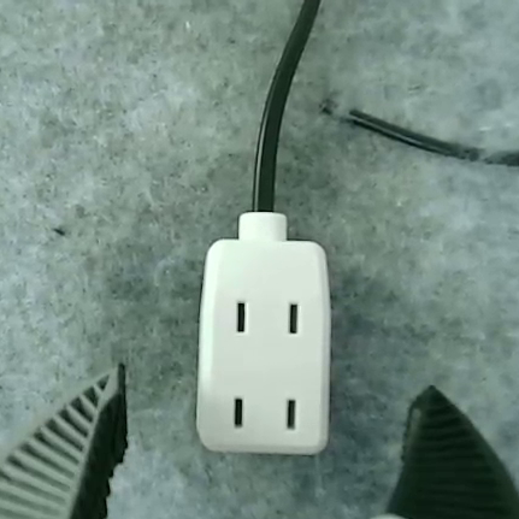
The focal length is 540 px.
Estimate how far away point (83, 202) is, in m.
0.146
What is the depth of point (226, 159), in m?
0.145
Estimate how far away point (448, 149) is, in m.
0.144
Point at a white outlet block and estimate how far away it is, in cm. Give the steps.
Location: (264, 349)
Endpoints: (261, 453), (268, 212)
Size in pixels = sqrt((268 - 261)**2 + (453 - 212)**2) = 241 px
Actual size ~ 5.2 cm
Depth = focal length * actual size / size in pixels = 540 * 5.2 / 241 = 11.7 cm
